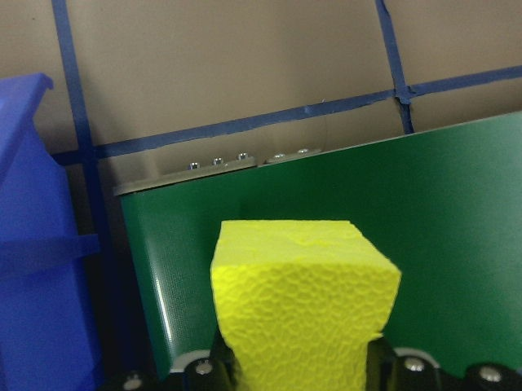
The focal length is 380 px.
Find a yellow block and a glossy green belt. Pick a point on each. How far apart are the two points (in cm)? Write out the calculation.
Yellow block: pixel (305, 289), depth ≈ 12.6 cm
Glossy green belt: pixel (434, 197), depth ≈ 22.2 cm
Gap across the image ≈ 9.2 cm
Depth gap = 22.2 - 12.6 = 9.6 cm
Distance = √(gap across the image² + depth gap²) = √(9.2² + 9.6²) = 13.3 cm
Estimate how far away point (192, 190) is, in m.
0.209
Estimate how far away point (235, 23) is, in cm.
28.8
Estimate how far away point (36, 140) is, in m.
0.221
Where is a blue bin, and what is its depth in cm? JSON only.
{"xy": [50, 348], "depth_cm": 18.6}
